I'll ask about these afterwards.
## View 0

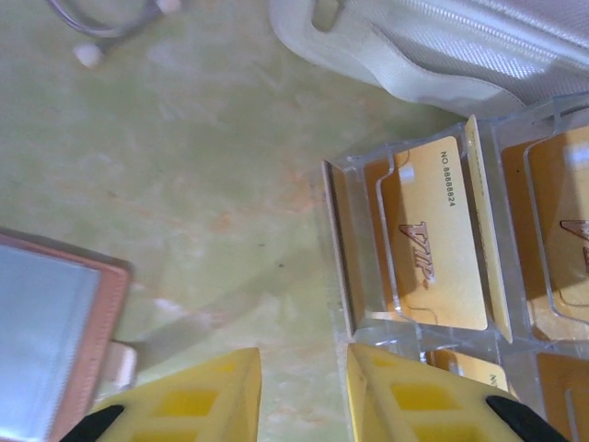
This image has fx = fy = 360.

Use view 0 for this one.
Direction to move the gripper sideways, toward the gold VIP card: right.
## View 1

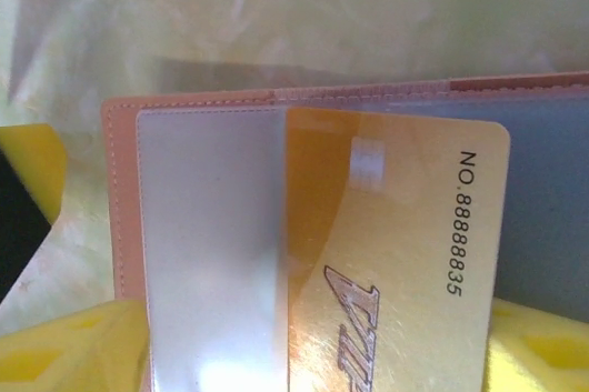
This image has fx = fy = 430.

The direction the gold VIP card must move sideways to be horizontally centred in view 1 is left.
